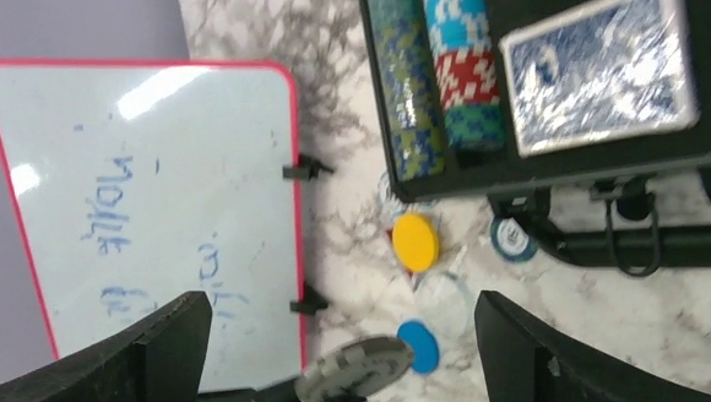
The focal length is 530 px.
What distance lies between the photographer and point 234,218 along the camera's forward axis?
1.820 ft

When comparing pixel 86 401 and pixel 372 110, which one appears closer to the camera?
pixel 86 401

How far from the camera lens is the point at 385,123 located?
0.392 meters

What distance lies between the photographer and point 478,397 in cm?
43.0

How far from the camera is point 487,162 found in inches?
12.98

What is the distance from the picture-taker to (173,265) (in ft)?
1.882

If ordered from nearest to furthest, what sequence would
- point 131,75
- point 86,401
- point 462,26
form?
point 86,401, point 462,26, point 131,75

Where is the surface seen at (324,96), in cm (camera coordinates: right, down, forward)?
(-3.1, -10.4, 54.0)

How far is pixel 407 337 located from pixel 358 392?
1.037 feet

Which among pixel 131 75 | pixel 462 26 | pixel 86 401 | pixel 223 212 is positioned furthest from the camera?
pixel 223 212

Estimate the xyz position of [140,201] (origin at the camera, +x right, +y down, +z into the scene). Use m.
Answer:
(-0.221, 0.001, 0.550)

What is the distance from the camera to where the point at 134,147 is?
0.532m

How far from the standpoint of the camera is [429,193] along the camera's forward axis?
0.369 m

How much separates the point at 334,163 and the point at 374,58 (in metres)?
0.169

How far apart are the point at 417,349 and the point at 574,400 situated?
415 millimetres

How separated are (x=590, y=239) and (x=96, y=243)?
1.599ft

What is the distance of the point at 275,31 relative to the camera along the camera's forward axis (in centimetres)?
59.4

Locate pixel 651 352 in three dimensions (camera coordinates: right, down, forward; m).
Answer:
(0.180, 0.092, 0.313)

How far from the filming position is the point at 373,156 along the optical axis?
19.39 inches

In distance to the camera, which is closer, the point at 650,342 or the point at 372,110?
the point at 650,342

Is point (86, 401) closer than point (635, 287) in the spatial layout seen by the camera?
Yes

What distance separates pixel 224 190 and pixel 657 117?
407 millimetres

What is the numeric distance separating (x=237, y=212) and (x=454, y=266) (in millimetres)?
239
